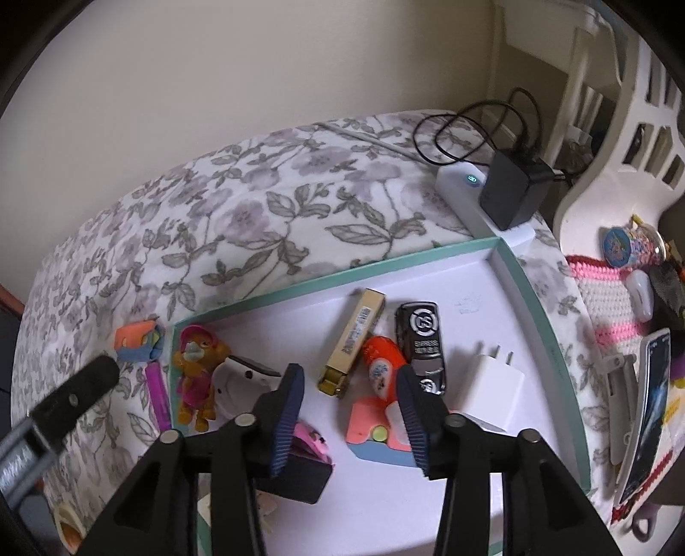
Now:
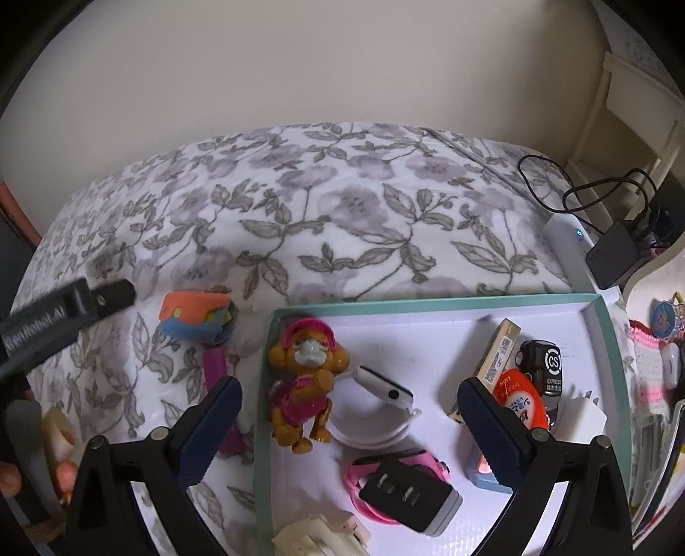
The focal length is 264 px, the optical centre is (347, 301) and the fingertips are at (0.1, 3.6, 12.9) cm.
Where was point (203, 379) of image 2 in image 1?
[148, 390]
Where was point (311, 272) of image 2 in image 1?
[210, 287]
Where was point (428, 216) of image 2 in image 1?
[306, 209]
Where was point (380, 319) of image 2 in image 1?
[253, 314]
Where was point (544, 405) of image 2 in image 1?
[413, 370]
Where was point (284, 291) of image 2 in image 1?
[192, 308]
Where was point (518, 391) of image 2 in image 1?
[377, 359]
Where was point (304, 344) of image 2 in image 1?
[187, 346]
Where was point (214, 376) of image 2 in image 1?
[154, 386]
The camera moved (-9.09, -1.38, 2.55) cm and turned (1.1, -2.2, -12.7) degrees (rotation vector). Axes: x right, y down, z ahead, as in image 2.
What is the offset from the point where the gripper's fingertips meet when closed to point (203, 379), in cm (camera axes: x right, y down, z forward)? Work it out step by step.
Match in image 1: (148, 390)
Lens distortion: too large to triangulate
Depth ≈ 17.6 cm
Right of the camera ≈ -11.1 cm
Down from the camera ≈ 6.0 cm
Offset = (right, down, depth) - fingertips = (-11.1, 6.0, 17.6) - (0.1, 3.6, 12.9) = (-11.2, 2.4, 4.7) cm
Would the fingertips close on that exact spot? no
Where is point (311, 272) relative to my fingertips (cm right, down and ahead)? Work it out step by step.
Match in image 1: (210, 287)
Lens distortion: too large to triangulate
Depth ≈ 21.5 cm
Right of the camera = (x - centre x) · depth / focal length = (311 - 347) · 21.5 / 264 = -2.9 cm
Down from the camera = (y - centre y) · depth / focal length = (272 - 301) · 21.5 / 264 = -2.4 cm
Offset = (right, down, depth) - fingertips = (-2.9, -2.4, 21.5) - (0.1, 3.6, 12.9) = (-3.0, -6.0, 8.6) cm
Would the fingertips close on that exact spot? no
